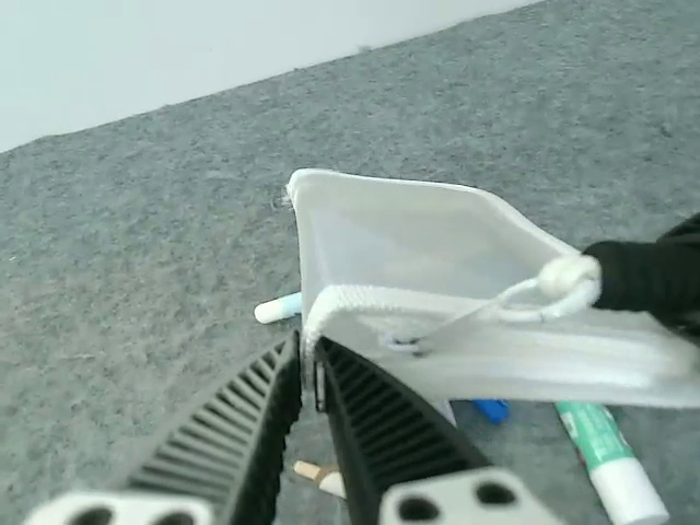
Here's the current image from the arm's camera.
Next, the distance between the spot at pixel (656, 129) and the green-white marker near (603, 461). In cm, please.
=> 21.2 cm
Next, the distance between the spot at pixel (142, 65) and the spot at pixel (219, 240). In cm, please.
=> 19.2 cm
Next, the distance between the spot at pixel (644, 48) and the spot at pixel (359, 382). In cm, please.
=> 37.1 cm
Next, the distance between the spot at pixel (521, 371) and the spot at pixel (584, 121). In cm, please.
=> 22.8 cm
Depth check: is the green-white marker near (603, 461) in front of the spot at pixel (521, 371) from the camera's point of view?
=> no
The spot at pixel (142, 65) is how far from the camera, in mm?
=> 395 mm
